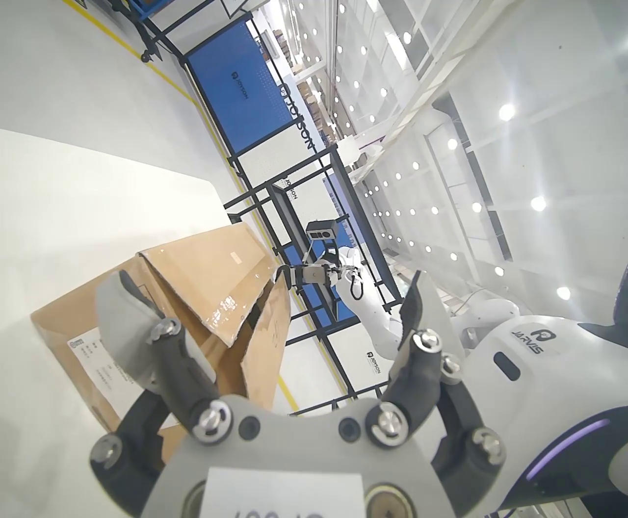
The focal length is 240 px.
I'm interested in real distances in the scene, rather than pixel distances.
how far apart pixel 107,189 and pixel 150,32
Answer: 326.8 centimetres
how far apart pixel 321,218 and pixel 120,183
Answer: 291.1 centimetres
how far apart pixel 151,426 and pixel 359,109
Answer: 655.0 centimetres
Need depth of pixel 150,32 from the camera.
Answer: 228.4 centimetres
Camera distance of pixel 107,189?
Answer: 38.9 centimetres
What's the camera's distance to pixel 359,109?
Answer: 533.2 centimetres
